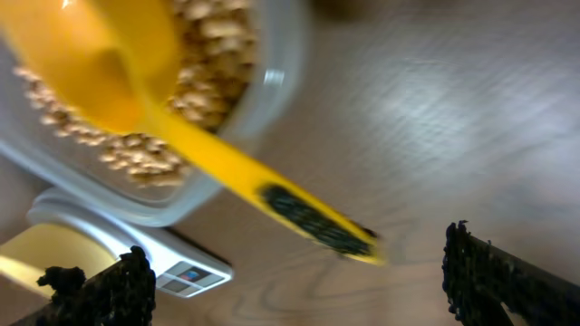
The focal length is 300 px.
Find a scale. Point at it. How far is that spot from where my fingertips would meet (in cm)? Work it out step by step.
Where the fingertips would meet: pixel (286, 269), depth ≈ 9.5 cm
Scale: pixel (192, 272), depth ≈ 34.1 cm
Ahead = object depth − fingertip depth = 34.1 − 9.5 = 24.6 cm
Right of the fingertips ≈ -11.0 cm
Down from the fingertips ≈ 9.4 cm
Straight-line distance = √(ahead² + right² + down²) = √(24.6² + (-11.0)² + 9.4²) = 28.5 cm
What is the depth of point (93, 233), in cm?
29.2
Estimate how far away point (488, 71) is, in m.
0.13
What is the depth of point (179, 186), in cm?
14.9
